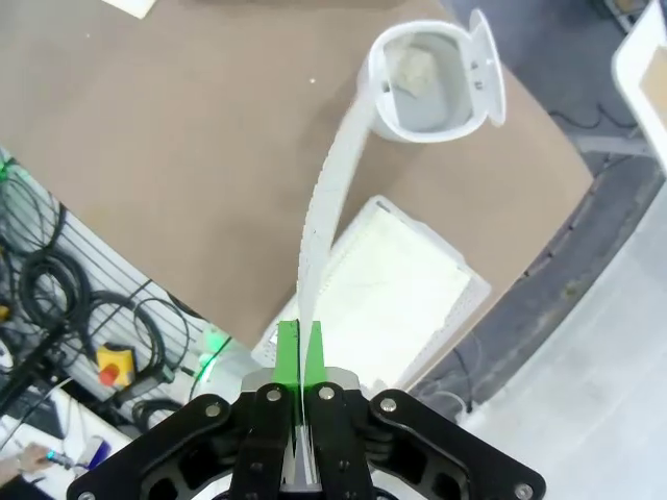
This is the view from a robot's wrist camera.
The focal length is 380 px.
[request] How far would I have to move to get from the point at (47, 138) to the bin at pixel (427, 90) in a straight line?
[reply] Roughly 23.4 in in a straight line.
[request] how far away is the bin at pixel (427, 90) from the camera in this shot
[reply] It's 18.0 in away.
[request] Which is further off, the point at (174, 204) or the point at (602, 84)?
[reply] It's the point at (602, 84).
